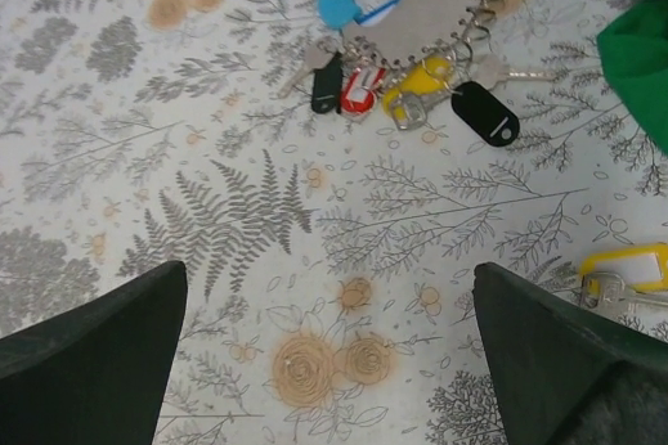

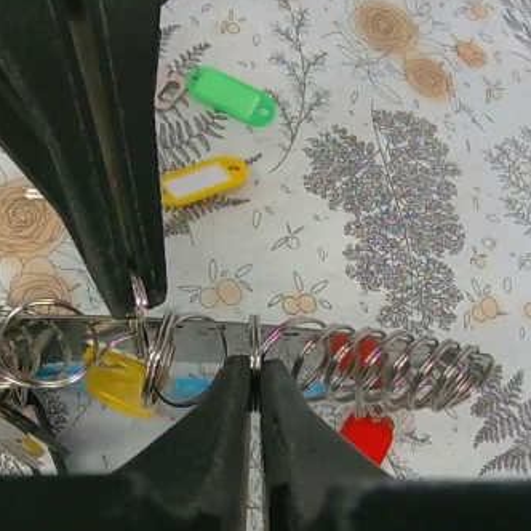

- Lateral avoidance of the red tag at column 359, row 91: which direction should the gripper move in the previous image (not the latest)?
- left
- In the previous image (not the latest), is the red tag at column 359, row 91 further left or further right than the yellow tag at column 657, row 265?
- left
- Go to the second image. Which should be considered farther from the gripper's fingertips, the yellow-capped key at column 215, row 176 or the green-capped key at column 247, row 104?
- the green-capped key
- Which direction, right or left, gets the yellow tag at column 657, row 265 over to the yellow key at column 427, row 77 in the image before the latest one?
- left
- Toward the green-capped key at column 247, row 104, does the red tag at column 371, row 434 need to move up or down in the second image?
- up
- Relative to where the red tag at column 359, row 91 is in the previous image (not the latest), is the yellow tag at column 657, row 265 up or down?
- down
